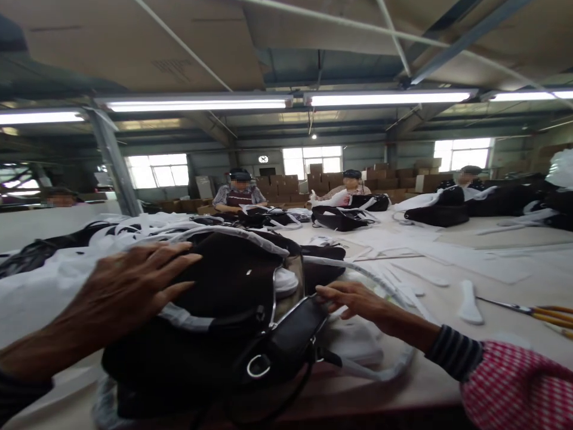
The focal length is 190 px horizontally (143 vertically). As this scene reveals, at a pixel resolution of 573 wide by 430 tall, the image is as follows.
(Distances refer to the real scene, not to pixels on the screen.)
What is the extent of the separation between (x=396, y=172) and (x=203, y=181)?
7084mm

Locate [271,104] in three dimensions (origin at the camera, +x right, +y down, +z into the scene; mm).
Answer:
(-96, -961, 1219)

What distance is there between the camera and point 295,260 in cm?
44.6

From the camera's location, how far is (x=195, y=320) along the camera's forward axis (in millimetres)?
276

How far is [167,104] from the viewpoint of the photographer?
1.24 metres

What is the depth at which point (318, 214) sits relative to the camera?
1.09 meters

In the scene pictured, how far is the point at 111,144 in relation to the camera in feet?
4.14

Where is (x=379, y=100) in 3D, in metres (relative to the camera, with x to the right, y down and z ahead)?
(0.618, -1.007, 1.175)

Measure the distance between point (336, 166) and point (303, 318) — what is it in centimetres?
623.2

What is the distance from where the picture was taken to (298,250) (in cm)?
45.6

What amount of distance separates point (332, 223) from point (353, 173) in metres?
1.04

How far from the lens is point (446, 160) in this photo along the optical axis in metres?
6.60

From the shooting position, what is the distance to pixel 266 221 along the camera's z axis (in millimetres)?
1143

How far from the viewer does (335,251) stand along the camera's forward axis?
555 mm

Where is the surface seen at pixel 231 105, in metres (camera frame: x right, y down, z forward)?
(-0.364, -0.970, 1.265)
